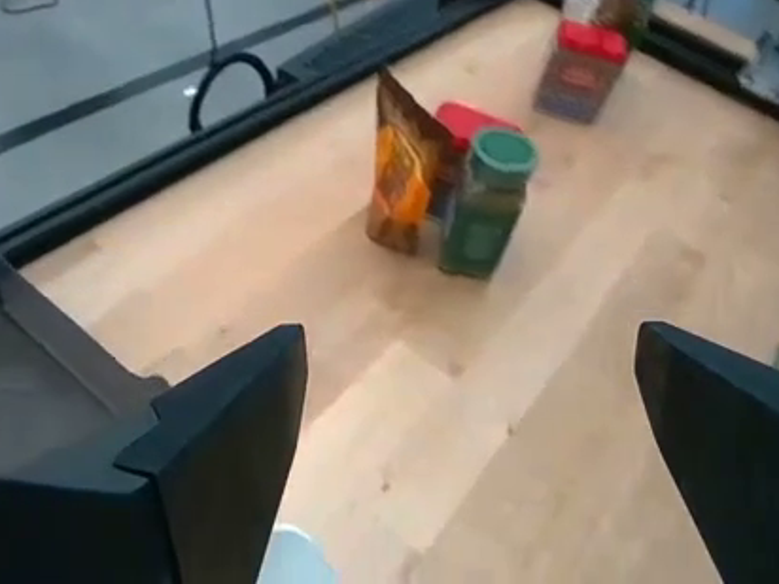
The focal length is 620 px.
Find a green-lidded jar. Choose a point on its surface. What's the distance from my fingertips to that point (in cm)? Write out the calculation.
Where the fingertips would meet: at (464, 357), depth: about 11.0 cm
Green-lidded jar: at (502, 161), depth: about 37.6 cm
Forward = object depth - fingertip depth = 37.6 - 11.0 = 26.6 cm
Right of the fingertips: about 4.8 cm
Down from the fingertips: about -7.3 cm
Total distance = sqrt(forward^2 + right^2 + down^2) = sqrt(26.6^2 + 4.8^2 + (-7.3)^2) = 28.0 cm
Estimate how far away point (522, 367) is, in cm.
40.5
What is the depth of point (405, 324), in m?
0.41
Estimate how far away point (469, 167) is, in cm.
38.6
